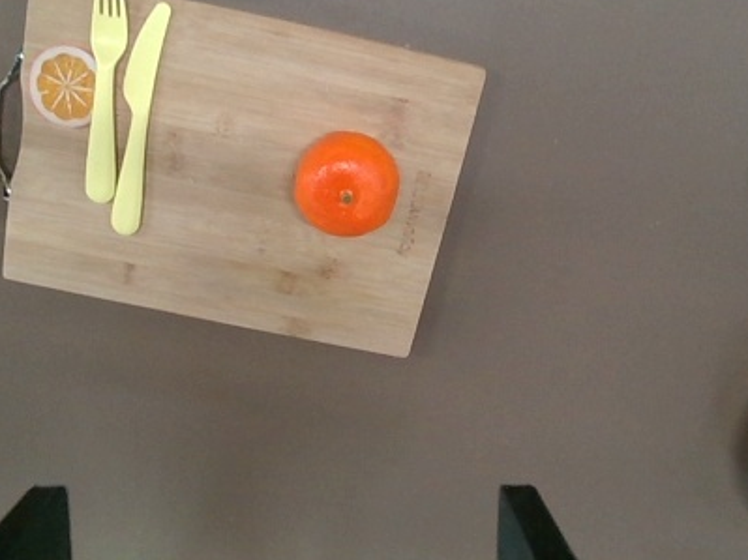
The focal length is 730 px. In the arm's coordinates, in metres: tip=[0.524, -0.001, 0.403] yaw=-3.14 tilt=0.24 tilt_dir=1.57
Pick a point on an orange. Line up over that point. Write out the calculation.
Orange: pixel (349, 180)
Where the gripper would land: (315, 152)
Offset right in the image: about 0.023 m
Offset up in the image: about -0.016 m
Image right, in the arm's axes = (cos(yaw), sin(yaw)) = (cos(-3.14), sin(-3.14)) = (-1.000, -0.002)
Image up, in the arm's axes = (-sin(yaw), cos(yaw)) = (0.002, -1.000)
Move = offset right * image right + offset up * image up = 0.023 * (-1.000, -0.002) + (-0.016) * (0.002, -1.000) = (-0.023, 0.016) m
Target = tip + move = (0.524, -0.001) + (-0.023, 0.016) = (0.501, 0.015) m
Distance to move = sqrt((-0.023)^2 + 0.016^2) = 0.028 m
Lined up already (within 0.02 m)? 0.028 >= 0.02, so no
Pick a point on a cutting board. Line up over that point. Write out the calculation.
Cutting board: pixel (224, 248)
Where the gripper would land: (315, 152)
Offset right in the image: about -0.073 m
Offset up in the image: about -0.083 m
Image right, in the arm's axes = (cos(yaw), sin(yaw)) = (cos(-3.14), sin(-3.14)) = (-1.000, -0.002)
Image up, in the arm's axes = (-sin(yaw), cos(yaw)) = (0.002, -1.000)
Move = offset right * image right + offset up * image up = -0.073 * (-1.000, -0.002) + (-0.083) * (0.002, -1.000) = (0.073, 0.083) m
Target = tip + move = (0.524, -0.001) + (0.073, 0.083) = (0.597, 0.082) m
Distance to move = sqrt(0.073^2 + 0.083^2) = 0.111 m
Lined up already (within 0.02 m)? 0.111 >= 0.02, so no
